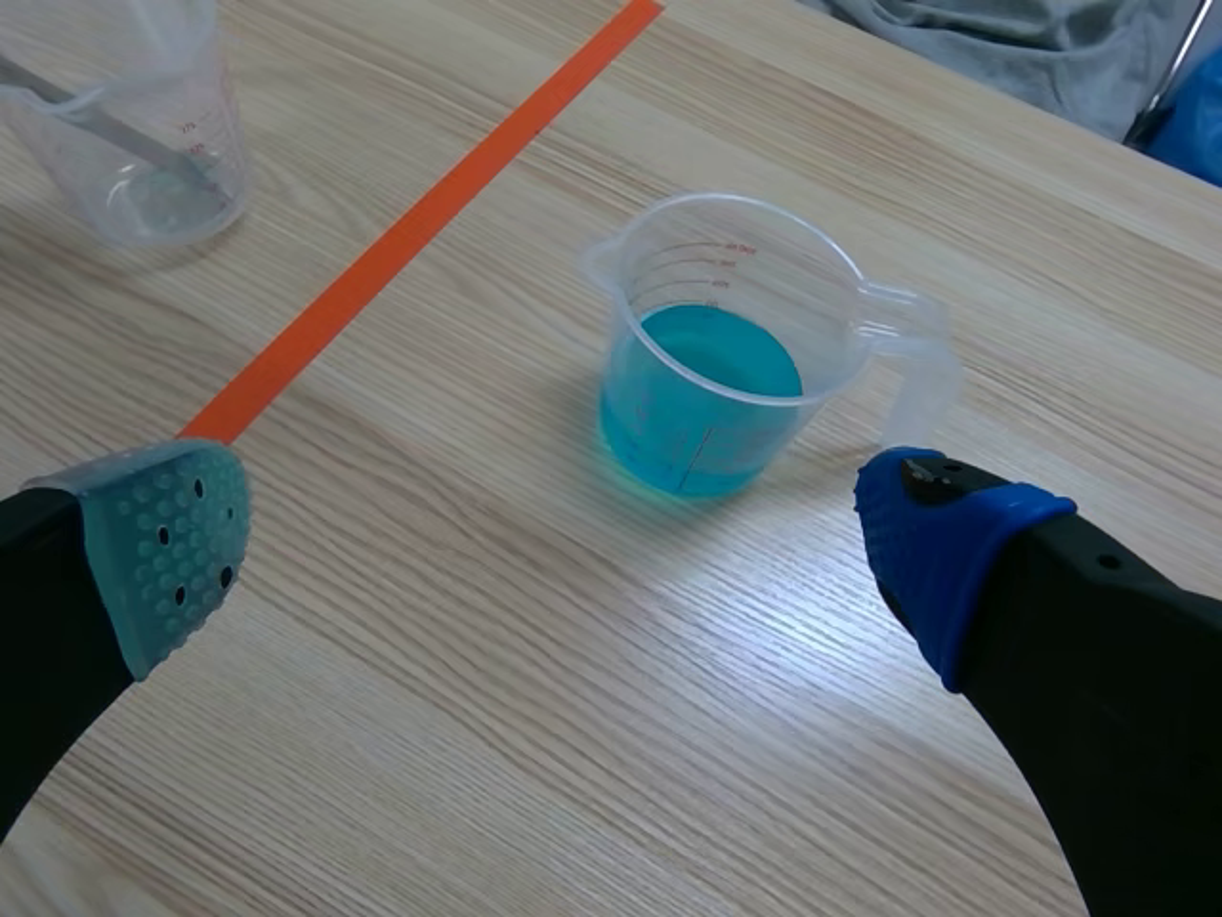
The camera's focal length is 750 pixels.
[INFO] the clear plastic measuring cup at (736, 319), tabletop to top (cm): 8.7
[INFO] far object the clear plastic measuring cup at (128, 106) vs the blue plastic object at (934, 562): clear plastic measuring cup
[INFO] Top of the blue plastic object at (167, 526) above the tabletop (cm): 19.8
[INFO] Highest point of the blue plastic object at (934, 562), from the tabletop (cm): 20.8
